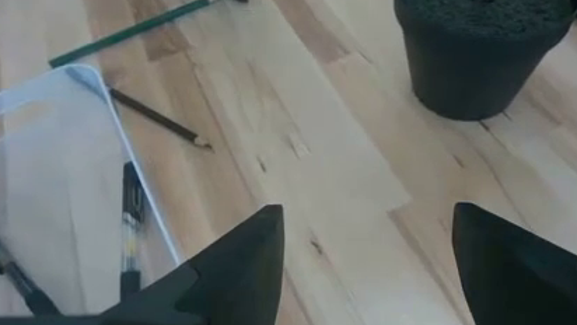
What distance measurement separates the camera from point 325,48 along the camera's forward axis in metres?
0.40

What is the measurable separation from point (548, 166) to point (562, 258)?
0.888ft

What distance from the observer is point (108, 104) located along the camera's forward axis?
1.308ft

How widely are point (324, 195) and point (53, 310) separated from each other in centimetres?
18.4

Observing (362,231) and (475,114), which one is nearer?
(362,231)

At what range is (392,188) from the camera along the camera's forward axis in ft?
1.03

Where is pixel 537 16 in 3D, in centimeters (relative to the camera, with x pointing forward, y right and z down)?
(27.1, 15.7, -9.2)

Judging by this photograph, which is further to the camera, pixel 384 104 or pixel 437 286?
pixel 384 104

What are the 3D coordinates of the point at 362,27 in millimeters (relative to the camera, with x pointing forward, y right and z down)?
(412, 68, -125)

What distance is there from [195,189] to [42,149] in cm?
14.1

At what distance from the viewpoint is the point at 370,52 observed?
39.3cm

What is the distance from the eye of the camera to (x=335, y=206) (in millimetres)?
313

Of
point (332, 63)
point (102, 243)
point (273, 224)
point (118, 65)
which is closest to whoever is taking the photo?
point (273, 224)

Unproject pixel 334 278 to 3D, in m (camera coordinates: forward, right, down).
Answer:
(0.284, 0.029, 0.071)

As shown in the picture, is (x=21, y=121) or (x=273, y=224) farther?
(x=21, y=121)

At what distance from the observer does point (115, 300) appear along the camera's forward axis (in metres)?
0.30

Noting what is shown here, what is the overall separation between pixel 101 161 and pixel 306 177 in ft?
0.53

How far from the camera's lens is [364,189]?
31.6cm

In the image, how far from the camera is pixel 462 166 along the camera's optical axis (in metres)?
0.32

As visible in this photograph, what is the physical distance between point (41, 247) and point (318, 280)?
0.637 feet

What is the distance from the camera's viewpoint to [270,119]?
365 millimetres

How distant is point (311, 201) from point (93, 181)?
0.17m

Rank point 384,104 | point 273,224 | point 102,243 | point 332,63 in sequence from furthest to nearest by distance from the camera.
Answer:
point 332,63 → point 384,104 → point 102,243 → point 273,224
